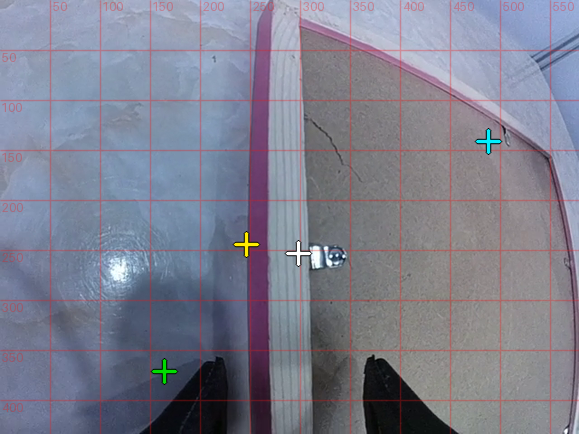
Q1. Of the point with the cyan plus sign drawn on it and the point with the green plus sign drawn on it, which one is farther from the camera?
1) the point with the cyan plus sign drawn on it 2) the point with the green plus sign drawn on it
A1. 1)

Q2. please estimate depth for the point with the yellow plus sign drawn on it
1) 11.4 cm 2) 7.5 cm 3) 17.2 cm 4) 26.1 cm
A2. 1)

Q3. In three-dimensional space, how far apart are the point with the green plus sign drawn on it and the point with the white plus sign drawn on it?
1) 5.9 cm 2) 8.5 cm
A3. 1)

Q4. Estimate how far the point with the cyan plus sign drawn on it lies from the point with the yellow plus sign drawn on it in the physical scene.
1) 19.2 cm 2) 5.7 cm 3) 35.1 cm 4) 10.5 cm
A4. 1)

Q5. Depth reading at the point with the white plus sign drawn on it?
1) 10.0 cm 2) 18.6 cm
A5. 1)

